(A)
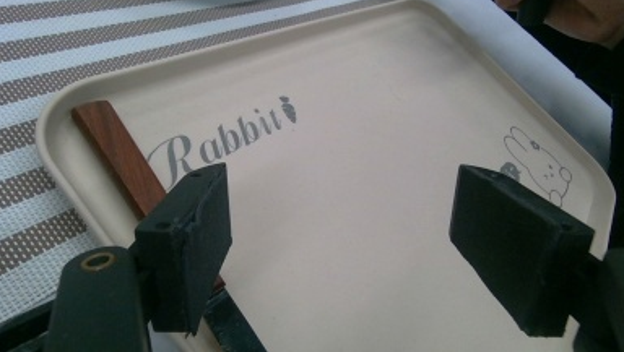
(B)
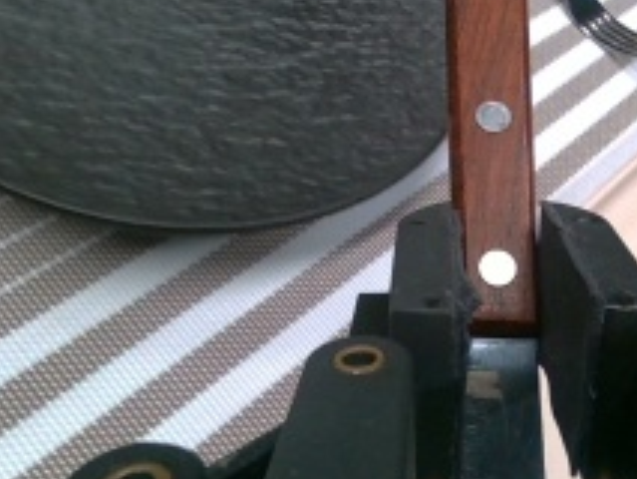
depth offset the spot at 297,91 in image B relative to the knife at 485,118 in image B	0.14 metres
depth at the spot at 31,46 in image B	0.22 metres
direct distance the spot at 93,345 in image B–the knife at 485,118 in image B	0.14 metres
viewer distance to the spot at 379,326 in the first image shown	0.16 metres
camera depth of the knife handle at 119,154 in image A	0.14 metres
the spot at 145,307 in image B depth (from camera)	0.20 metres
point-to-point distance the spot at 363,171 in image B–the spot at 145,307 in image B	0.08 metres
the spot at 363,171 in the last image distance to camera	0.21 metres
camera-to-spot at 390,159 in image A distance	0.23 metres
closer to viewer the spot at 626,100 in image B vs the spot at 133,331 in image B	the spot at 133,331 in image B
